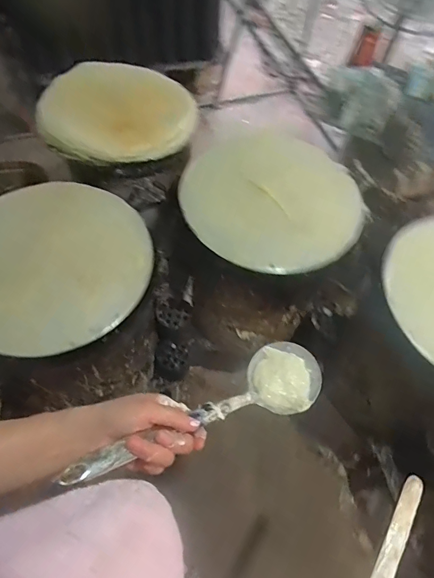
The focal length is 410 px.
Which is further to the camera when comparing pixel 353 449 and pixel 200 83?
pixel 200 83

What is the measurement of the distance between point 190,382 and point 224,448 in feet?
0.91

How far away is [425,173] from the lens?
1.01 m

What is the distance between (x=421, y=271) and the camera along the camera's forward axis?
2.702 feet

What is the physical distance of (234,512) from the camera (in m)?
1.27

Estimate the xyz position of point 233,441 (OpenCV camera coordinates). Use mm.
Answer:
(55, 499, 1324)

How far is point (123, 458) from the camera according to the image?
1.239 ft

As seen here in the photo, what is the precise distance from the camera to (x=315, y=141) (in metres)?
1.98

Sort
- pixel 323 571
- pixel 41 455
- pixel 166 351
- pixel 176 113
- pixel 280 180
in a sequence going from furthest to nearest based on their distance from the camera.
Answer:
pixel 323 571, pixel 166 351, pixel 176 113, pixel 280 180, pixel 41 455

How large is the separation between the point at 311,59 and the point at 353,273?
193.6 centimetres

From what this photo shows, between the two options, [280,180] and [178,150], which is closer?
[280,180]

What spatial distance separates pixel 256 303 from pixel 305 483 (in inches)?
28.32

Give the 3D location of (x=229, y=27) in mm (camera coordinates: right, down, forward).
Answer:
(63, -1316, 2045)

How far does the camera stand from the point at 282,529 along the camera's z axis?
1.28 meters

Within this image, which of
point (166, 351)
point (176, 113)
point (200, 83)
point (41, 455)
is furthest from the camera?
point (200, 83)

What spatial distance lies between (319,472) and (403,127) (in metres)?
1.06

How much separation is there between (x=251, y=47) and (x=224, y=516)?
2.27 m

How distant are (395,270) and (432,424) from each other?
0.42 metres

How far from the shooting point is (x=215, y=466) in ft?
4.25

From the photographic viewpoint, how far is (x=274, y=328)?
3.517 ft

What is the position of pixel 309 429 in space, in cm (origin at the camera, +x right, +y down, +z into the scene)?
(31.0, 47.0, 135.7)

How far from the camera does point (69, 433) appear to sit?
397mm
